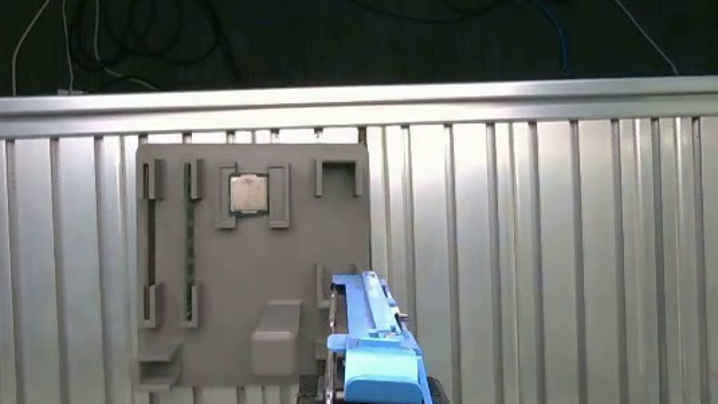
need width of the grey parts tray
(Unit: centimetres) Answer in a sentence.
That'd be about 20.0 centimetres.
